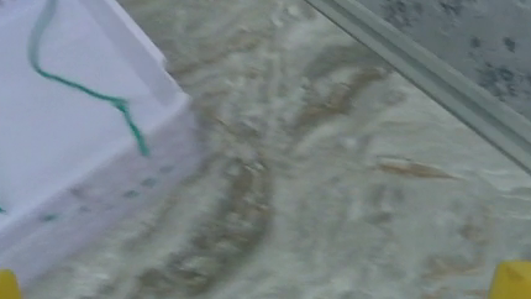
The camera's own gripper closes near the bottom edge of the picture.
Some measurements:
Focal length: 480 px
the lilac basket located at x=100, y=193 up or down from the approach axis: Down.
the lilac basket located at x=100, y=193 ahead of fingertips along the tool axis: 18 cm.
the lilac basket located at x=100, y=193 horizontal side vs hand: Left.
